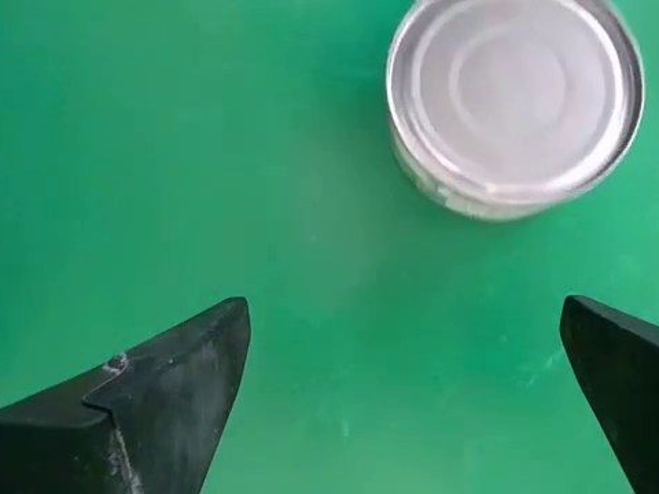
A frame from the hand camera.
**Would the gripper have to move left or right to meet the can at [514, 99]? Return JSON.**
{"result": "right"}

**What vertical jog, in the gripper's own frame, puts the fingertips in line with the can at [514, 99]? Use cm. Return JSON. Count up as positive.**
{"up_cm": 5.0}

